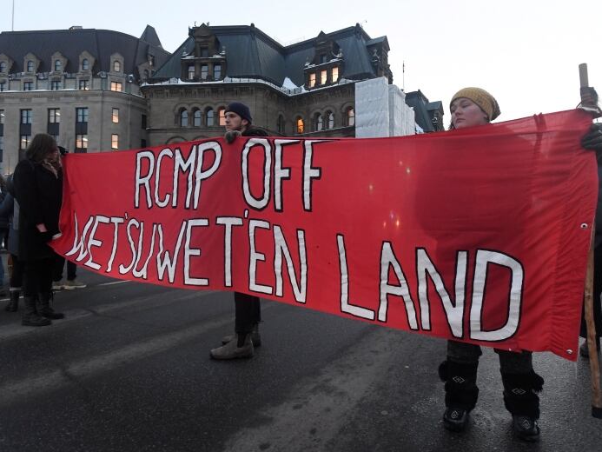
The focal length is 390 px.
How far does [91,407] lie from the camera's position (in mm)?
2662

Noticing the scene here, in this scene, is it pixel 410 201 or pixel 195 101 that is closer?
pixel 410 201

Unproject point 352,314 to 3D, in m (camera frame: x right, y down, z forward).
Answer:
(0.36, 0.63, 2.78)

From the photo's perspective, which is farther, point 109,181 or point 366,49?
point 366,49

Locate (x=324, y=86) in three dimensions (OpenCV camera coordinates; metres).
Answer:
(2.22, -13.09, 36.89)

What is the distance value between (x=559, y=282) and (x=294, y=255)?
177 centimetres

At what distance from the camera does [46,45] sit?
5263 cm

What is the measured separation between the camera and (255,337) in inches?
153

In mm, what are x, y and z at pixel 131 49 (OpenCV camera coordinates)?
(-22295, -23185, 52435)

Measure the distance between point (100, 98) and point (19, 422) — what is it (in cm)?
5250

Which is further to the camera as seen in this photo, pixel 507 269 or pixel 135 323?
pixel 135 323

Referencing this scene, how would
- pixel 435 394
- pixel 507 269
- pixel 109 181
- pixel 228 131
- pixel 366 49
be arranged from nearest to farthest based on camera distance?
pixel 507 269, pixel 435 394, pixel 228 131, pixel 109 181, pixel 366 49

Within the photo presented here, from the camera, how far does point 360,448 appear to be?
2.16 m

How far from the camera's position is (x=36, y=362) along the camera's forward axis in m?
3.45

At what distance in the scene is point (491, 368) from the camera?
131 inches

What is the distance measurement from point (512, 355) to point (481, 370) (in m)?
1.12

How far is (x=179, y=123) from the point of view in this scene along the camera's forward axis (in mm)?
38126

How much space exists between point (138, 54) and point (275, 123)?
27.3m

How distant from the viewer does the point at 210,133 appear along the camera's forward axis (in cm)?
3701

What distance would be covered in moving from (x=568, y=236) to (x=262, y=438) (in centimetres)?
205

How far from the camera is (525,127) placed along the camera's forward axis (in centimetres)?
227

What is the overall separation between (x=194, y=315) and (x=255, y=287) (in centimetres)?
228

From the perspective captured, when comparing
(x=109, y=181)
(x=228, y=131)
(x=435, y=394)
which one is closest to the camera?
(x=435, y=394)
